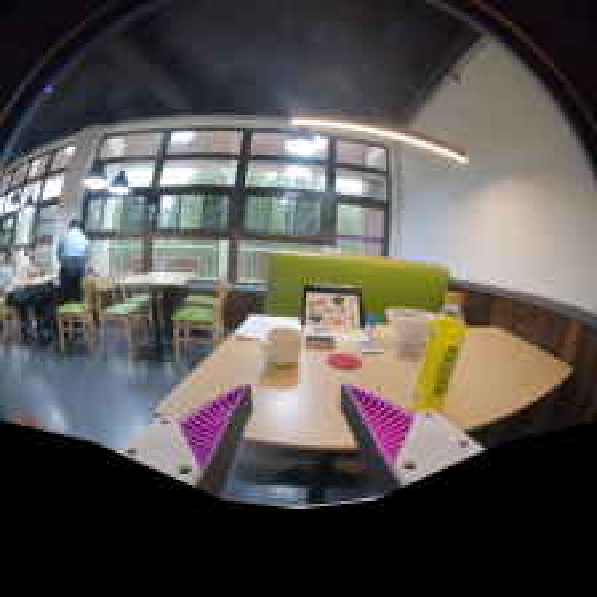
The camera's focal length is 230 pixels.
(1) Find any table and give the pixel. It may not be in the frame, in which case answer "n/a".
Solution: (294, 401)
